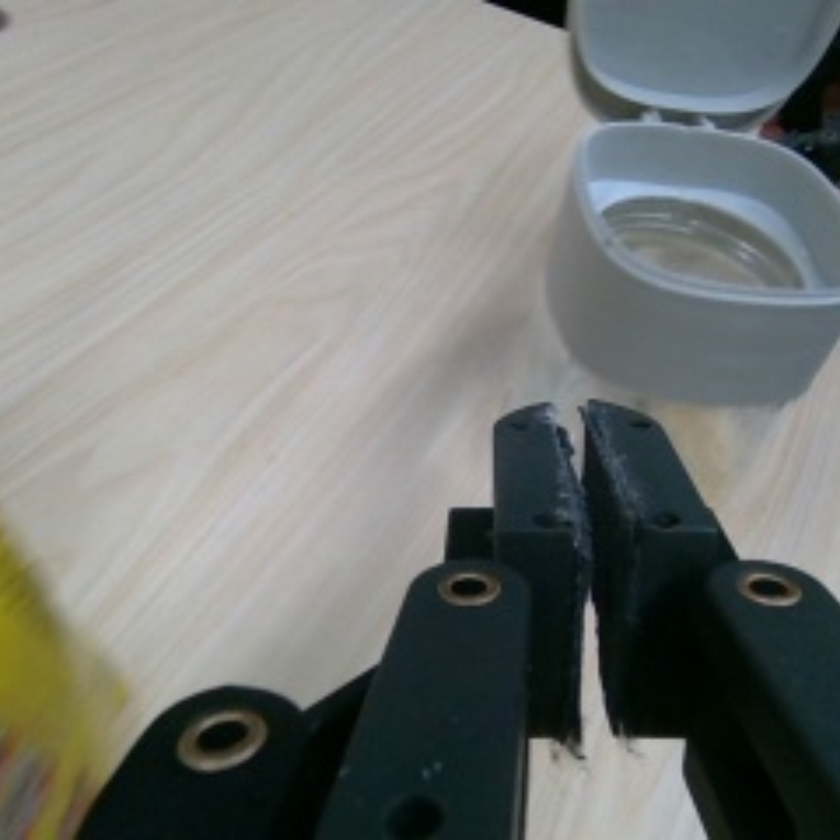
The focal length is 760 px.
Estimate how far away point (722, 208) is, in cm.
22.5
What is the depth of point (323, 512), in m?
0.235
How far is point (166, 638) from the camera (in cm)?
20.1
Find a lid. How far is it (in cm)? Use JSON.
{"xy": [708, 61], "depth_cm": 21.9}
